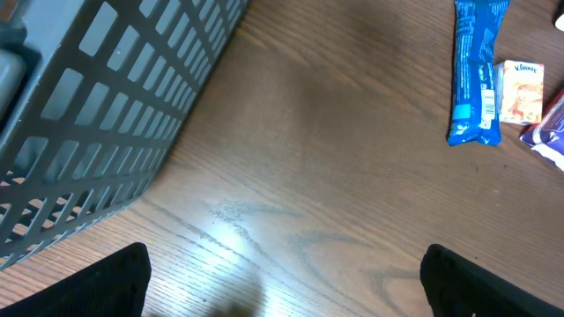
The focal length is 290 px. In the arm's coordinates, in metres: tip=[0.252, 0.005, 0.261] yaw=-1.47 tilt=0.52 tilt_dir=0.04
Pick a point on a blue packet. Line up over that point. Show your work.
Blue packet: pixel (480, 13)
Spot straight below the gripper: (275, 199)
Error right in the image ≈ 0.256 m
Error up in the image ≈ 0.237 m
Image right, in the arm's axes = (cos(yaw), sin(yaw)) = (cos(-1.47), sin(-1.47)) = (0.101, -0.995)
Image up, in the arm's axes = (-sin(yaw), cos(yaw)) = (0.995, 0.101)
Move = error right × image right + error up × image up = 0.256 × (0.101, -0.995) + 0.237 × (0.995, 0.101) = (0.262, -0.231) m
Goal = tip + move = (0.252, 0.005) + (0.262, -0.231) = (0.514, -0.226) m
Length of the move = √(0.262² + (-0.231)²) = 0.349 m
Lined up to begin with (within 0.02 m)? 0.349 ≥ 0.02, so no
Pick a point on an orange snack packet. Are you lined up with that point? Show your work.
Orange snack packet: pixel (520, 76)
Spot straight below the gripper: (275, 199)
Error right in the image ≈ 0.301 m
Error up in the image ≈ 0.156 m
Image right, in the arm's axes = (cos(yaw), sin(yaw)) = (cos(-1.47), sin(-1.47)) = (0.101, -0.995)
Image up, in the arm's axes = (-sin(yaw), cos(yaw)) = (0.995, 0.101)
Move = error right × image right + error up × image up = 0.301 × (0.101, -0.995) + 0.156 × (0.995, 0.101) = (0.186, -0.284) m
Goal = tip + move = (0.252, 0.005) + (0.186, -0.284) = (0.438, -0.279) m
Length of the move = √(0.186² + (-0.284)²) = 0.339 m
Lined up (within 0.02 m)? 0.339 ≥ 0.02, so no
